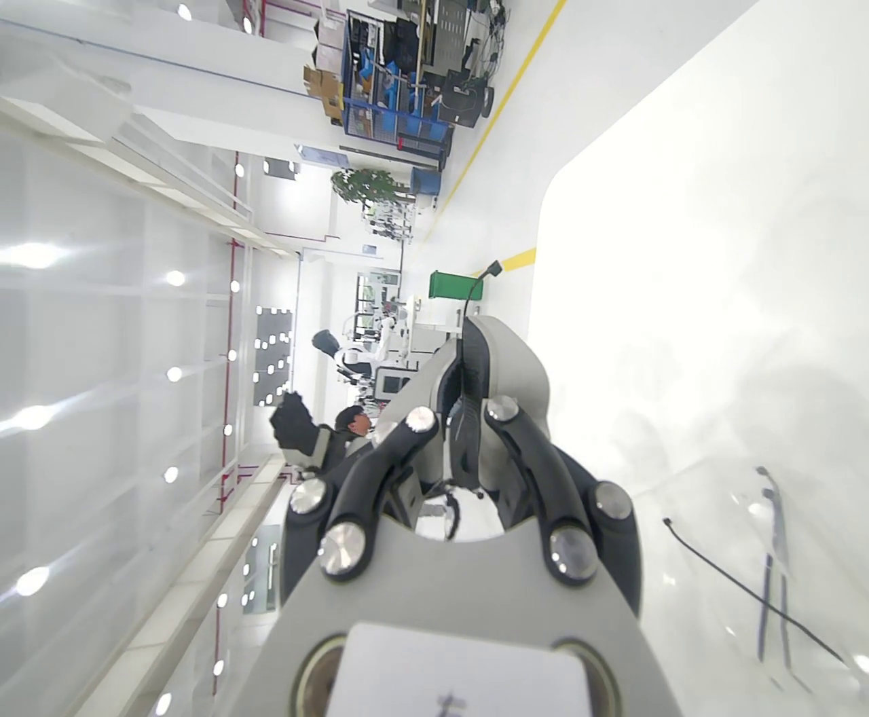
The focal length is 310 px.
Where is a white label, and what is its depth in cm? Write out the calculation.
Location: (453, 669)
Endpoints: (338, 670), (584, 670)
Apparent span = 584 - 338 = 246 px
Actual span ~ 3.5 cm
Distance = focal length * actual span / apparent span = 310 * 3.5 / 246 = 4.4 cm
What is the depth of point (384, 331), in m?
2.729
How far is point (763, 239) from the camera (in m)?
0.185
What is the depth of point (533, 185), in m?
1.957
